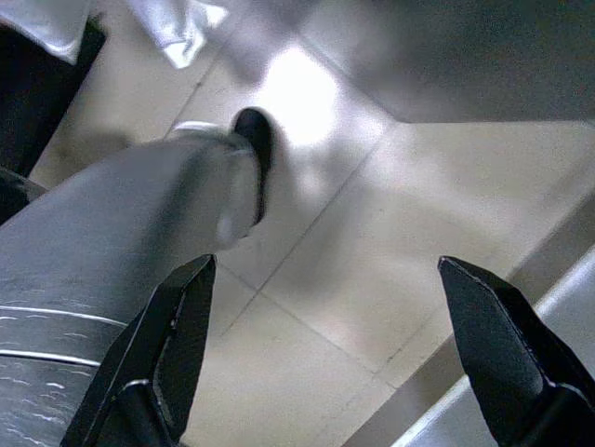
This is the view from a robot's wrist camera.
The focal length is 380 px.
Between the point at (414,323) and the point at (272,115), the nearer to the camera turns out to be the point at (272,115).
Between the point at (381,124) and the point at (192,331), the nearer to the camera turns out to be the point at (192,331).
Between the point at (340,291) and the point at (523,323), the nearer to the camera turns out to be the point at (523,323).
